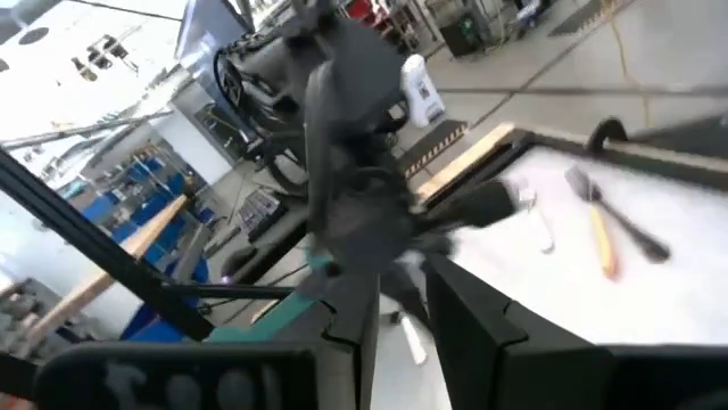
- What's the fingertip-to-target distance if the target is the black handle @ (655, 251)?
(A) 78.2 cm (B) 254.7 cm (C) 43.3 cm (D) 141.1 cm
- C
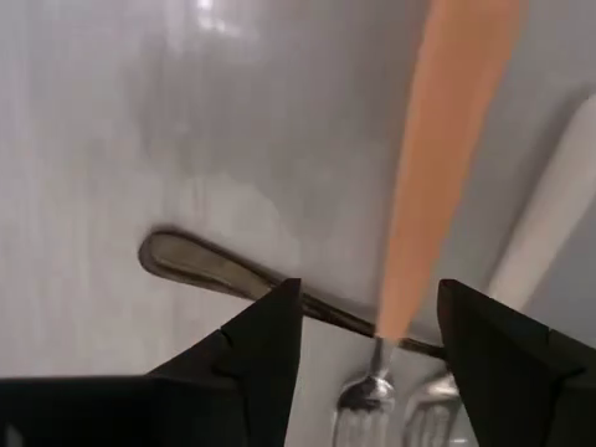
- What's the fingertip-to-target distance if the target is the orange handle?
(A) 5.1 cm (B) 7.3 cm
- B
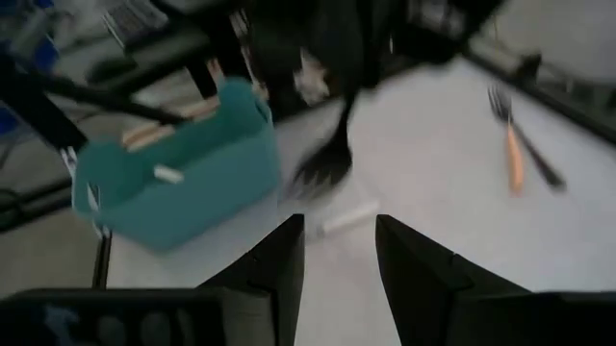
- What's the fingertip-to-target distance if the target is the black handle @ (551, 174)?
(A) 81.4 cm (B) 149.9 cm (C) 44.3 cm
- C
